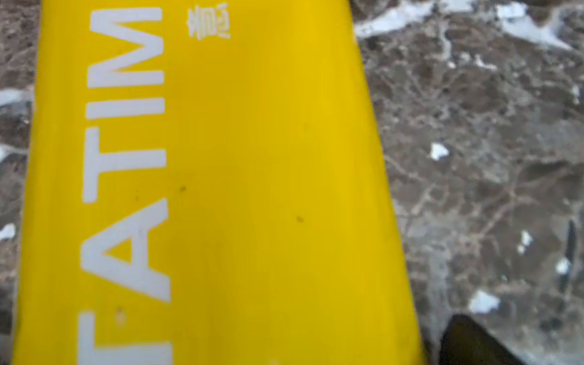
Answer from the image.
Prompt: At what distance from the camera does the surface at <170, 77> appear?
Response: 3.4 inches

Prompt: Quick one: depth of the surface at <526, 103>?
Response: 5.3 inches

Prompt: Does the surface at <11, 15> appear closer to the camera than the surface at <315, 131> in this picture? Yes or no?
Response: No

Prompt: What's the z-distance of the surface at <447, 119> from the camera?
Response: 5.1 inches

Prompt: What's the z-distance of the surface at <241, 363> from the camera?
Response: 3.1 inches

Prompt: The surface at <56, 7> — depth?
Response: 3.6 inches

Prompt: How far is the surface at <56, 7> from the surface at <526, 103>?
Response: 4.9 inches

